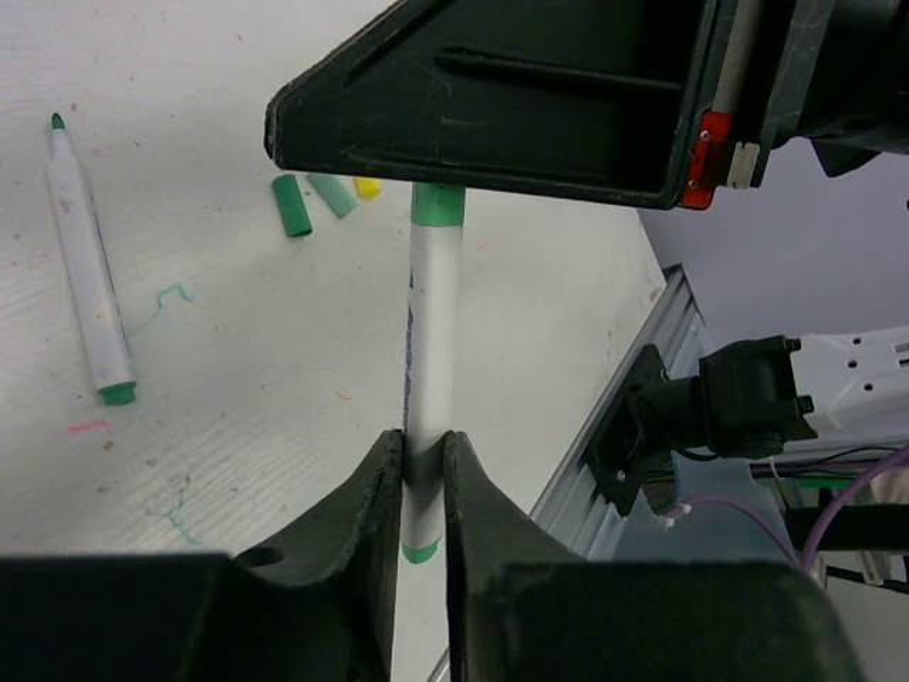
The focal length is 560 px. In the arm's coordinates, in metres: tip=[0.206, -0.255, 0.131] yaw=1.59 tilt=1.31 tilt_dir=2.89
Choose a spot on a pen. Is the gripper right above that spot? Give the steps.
Pen: pixel (433, 327)
Spot straight below the gripper: (222, 475)
Gap right in the picture ≈ -0.020 m (as if seen from straight overhead; perspective puts the point's pixel right of the landing spot)
Gap up in the picture ≈ 0.020 m
Picture right, in the arm's axes = (cos(yaw), sin(yaw)) = (cos(1.59), sin(1.59)) = (-0.019, 1.000)
Picture up, in the arm's axes = (-sin(yaw), cos(yaw)) = (-1.000, -0.019)
Move = gap right * picture right + gap up * picture up = -0.020 * (-0.019, 1.000) + 0.020 * (-1.000, -0.019) = (-0.020, -0.020) m
Target = tip + move = (0.206, -0.255) + (-0.020, -0.020) = (0.186, -0.275) m
Length of the move = sqrt((-0.020)^2 + (-0.020)^2) = 0.028 m
Lined up (within 0.02 m)? 0.028 >= 0.02, so no
